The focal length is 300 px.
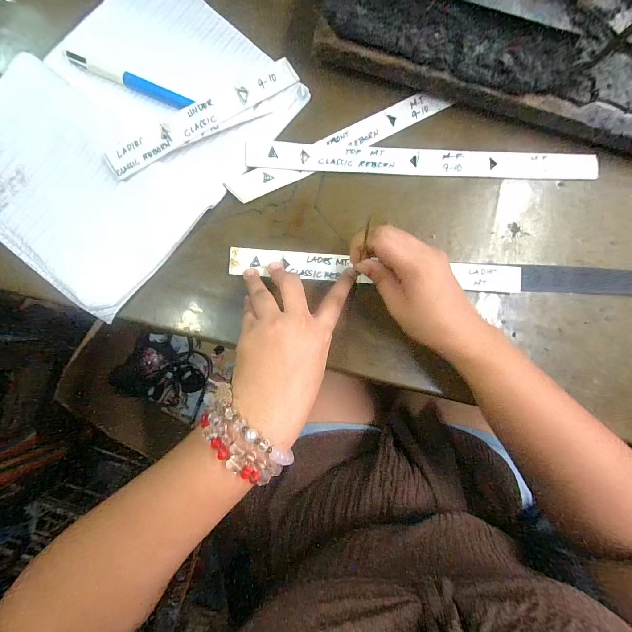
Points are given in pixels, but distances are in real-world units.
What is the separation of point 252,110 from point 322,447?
0.36 meters

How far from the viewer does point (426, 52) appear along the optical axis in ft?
0.85

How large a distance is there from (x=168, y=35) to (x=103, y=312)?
0.27 metres

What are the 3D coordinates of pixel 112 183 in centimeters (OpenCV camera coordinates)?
(-18.1, -11.8, 26.4)

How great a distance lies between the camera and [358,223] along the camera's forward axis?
0.29 meters

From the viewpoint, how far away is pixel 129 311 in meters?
0.28

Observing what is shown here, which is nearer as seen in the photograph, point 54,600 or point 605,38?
point 54,600

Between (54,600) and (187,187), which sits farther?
(187,187)

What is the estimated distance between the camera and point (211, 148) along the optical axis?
27.5cm

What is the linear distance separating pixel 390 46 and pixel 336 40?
0.05 m

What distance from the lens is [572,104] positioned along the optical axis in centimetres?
27.0

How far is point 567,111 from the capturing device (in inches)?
10.66

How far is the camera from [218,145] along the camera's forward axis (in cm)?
27.6

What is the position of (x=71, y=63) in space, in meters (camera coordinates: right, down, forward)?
(-0.222, -0.229, 0.269)

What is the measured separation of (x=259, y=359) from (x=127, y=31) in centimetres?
33.5

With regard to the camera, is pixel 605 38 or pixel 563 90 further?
pixel 563 90

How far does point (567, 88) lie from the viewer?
26.3cm

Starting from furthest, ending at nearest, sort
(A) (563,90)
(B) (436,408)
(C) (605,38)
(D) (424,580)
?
(B) (436,408)
(A) (563,90)
(C) (605,38)
(D) (424,580)

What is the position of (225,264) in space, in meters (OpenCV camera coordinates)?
(-0.086, -0.049, 0.280)

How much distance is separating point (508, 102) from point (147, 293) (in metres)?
0.38

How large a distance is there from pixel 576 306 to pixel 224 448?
349mm

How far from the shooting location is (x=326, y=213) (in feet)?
0.95

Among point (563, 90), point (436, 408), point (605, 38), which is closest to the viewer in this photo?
point (605, 38)
